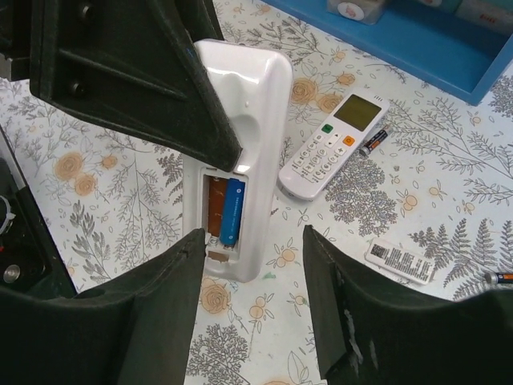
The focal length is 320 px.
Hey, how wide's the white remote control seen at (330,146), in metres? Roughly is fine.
about 0.04 m

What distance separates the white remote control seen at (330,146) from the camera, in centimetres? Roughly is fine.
about 32 cm

